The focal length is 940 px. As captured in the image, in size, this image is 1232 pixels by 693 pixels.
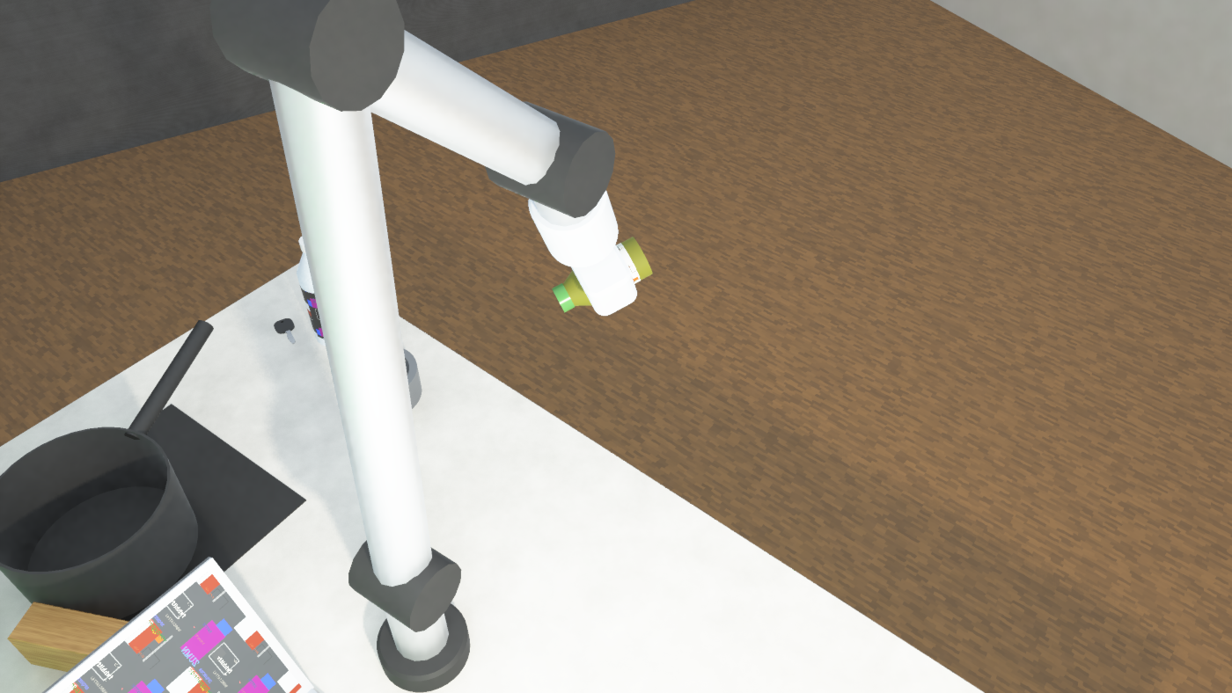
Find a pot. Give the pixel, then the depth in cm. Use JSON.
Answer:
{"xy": [100, 510], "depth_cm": 116.7}

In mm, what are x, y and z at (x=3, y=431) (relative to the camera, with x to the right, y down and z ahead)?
(-1538, 213, 2354)

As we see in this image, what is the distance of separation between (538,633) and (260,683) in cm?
29.6

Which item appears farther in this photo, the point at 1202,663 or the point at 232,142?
the point at 232,142

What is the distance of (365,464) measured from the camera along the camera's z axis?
0.780 meters

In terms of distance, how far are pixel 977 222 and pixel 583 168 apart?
255.2 cm

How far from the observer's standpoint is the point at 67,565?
1.112m

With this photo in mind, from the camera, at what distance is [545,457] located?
4.073 ft

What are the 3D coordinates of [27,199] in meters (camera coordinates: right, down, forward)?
(-1.903, -0.477, 3.031)

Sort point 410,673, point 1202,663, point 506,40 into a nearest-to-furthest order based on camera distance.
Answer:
point 410,673
point 1202,663
point 506,40

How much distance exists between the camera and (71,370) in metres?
2.503

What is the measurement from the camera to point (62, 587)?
1.001 meters

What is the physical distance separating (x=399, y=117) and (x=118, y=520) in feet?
2.635

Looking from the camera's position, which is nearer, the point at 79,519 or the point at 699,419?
the point at 79,519

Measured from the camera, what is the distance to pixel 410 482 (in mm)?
814

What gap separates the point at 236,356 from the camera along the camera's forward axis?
1.365 metres

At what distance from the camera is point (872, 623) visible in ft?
3.539

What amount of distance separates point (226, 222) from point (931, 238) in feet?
7.284
